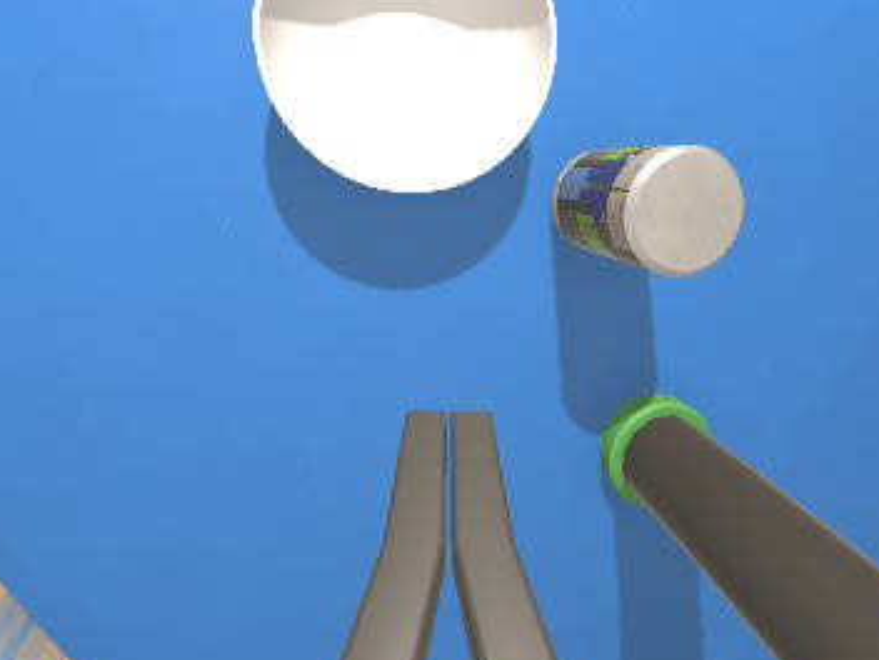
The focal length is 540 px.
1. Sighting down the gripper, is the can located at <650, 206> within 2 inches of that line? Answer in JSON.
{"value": false}
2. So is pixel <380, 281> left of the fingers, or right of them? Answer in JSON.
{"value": "left"}
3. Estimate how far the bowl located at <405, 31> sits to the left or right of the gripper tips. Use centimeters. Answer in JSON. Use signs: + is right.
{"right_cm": -2.8}
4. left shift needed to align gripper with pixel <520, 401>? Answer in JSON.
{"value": false}
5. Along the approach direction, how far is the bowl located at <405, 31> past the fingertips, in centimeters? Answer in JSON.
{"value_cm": 31.3}
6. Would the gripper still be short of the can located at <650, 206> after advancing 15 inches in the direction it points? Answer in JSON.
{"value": false}
